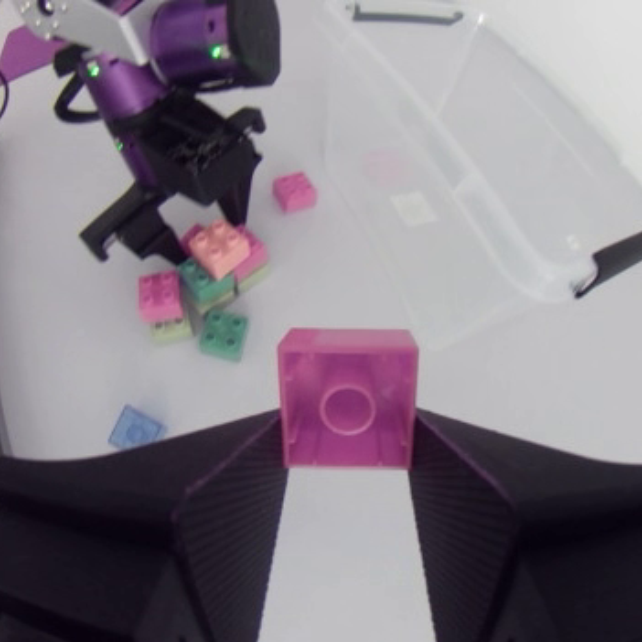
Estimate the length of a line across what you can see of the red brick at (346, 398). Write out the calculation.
Actual size ≈ 3.1 cm
Edge pixels: (279, 397), (413, 399)
Apparent size = √((413 − 279)² + (399 − 397)²) = 134 px
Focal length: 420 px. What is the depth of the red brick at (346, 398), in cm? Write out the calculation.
Distance = focal length × actual size ÷ apparent size = 420 × 3.1 ÷ 134 = 9.7 cm
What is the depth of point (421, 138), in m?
0.21
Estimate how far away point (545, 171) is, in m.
0.34
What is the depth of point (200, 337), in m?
0.29
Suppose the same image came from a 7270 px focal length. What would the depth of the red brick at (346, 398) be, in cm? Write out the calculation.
Distance = focal length × actual size ÷ apparent size = 7270 × 3.1 ÷ 134 = 168.2 cm
